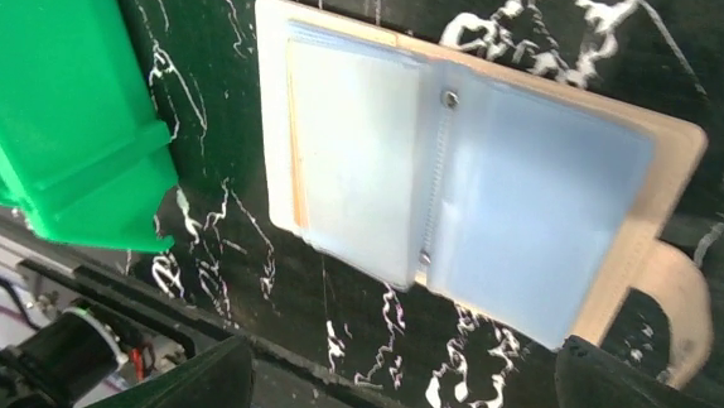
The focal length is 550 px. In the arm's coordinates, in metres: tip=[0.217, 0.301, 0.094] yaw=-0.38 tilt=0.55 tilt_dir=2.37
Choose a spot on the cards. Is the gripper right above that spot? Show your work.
Cards: pixel (531, 196)
Going straight down, the gripper lands at: (501, 221)
Offset right in the picture: about 0.010 m
Offset up in the picture: about 0.013 m
Picture right, in the arm's axes = (cos(yaw), sin(yaw)) = (cos(-0.38), sin(-0.38)) = (0.929, -0.371)
Picture up, in the arm's axes = (-sin(yaw), cos(yaw)) = (0.371, 0.929)
Move = offset right * picture right + offset up * picture up = 0.010 * (0.929, -0.371) + 0.013 * (0.371, 0.929) = (0.014, 0.008) m
Goal = tip + move = (0.217, 0.301) + (0.014, 0.008) = (0.231, 0.309) m
Length of the move = sqrt(0.014^2 + 0.008^2) = 0.016 m
Lined up (within 0.02 m)? 0.016 < 0.02, so yes
